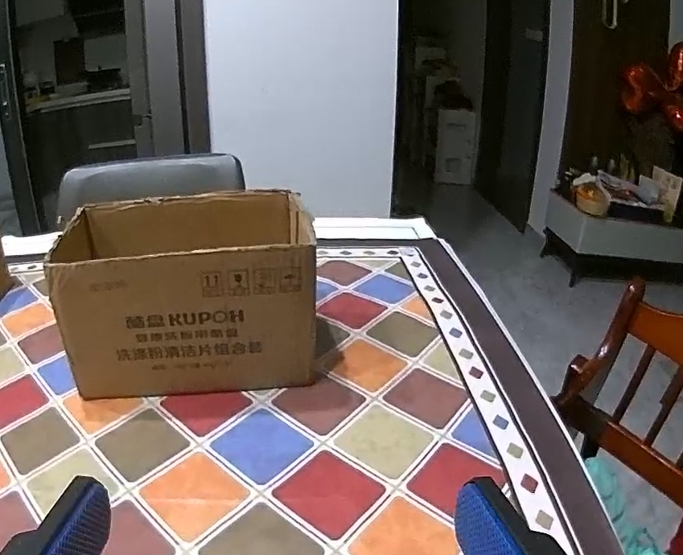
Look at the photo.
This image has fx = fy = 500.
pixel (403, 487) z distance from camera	0.361 m
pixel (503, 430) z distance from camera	0.420 m
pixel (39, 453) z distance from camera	0.356 m
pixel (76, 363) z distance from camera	0.402 m
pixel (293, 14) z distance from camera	1.360 m
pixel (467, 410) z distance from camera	0.445 m
